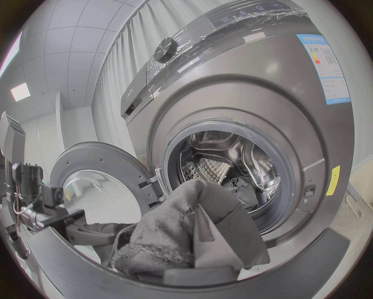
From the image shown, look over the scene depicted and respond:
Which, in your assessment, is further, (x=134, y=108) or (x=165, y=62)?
(x=134, y=108)

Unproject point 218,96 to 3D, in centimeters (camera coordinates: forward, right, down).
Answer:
(15.1, 5.3, -8.8)

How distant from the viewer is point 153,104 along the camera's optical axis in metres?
0.23

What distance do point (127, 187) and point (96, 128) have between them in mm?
3788

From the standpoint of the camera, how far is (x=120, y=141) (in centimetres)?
163.5

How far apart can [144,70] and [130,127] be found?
0.20m

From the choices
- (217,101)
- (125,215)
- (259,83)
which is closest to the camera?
(259,83)

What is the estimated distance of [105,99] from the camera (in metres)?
1.69

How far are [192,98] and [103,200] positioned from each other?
15.27 inches

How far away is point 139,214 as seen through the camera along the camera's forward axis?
279 millimetres

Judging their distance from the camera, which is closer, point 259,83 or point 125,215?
point 259,83

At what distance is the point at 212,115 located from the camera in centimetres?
17.1

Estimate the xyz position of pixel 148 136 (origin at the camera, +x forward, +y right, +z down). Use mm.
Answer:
(287, -113, -37)

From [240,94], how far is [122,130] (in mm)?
1768

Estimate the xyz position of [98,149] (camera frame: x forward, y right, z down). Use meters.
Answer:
(0.240, -0.262, 0.001)

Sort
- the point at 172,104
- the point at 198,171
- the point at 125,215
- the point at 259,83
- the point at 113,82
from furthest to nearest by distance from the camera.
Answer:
1. the point at 113,82
2. the point at 198,171
3. the point at 125,215
4. the point at 172,104
5. the point at 259,83

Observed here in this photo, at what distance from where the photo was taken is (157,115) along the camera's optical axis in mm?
240

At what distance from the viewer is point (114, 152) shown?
263mm

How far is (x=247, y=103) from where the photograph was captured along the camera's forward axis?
131mm

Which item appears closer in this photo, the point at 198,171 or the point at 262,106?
the point at 262,106

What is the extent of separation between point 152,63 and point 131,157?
27.2 cm

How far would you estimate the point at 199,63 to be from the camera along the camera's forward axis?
0.14m

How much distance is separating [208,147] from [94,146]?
480mm
